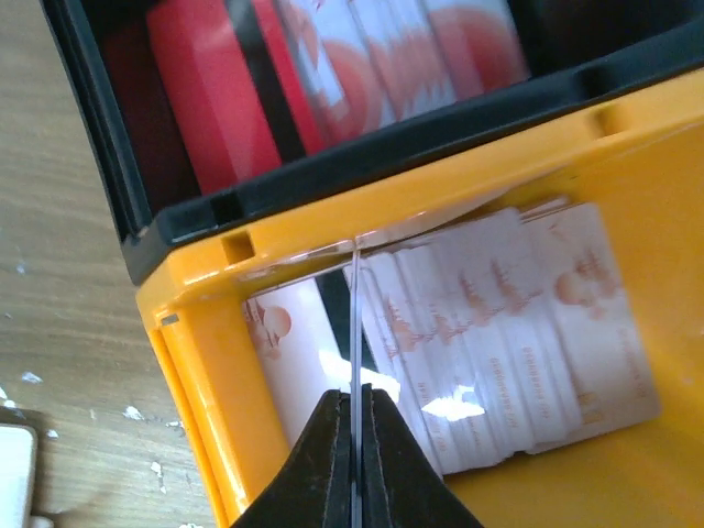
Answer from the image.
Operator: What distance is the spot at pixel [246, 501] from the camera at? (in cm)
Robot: 13.4
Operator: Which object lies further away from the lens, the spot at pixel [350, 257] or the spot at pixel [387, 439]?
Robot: spot at pixel [350, 257]
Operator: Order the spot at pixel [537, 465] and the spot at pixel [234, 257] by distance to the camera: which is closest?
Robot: spot at pixel [234, 257]
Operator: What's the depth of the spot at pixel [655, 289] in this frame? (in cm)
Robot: 15.5
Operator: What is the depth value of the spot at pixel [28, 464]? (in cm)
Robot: 18.5
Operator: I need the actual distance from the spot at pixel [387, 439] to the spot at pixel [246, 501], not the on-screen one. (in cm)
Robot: 8.9
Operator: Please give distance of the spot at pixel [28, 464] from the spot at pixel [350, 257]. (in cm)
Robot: 16.8
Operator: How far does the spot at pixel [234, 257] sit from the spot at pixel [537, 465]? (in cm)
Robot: 13.0
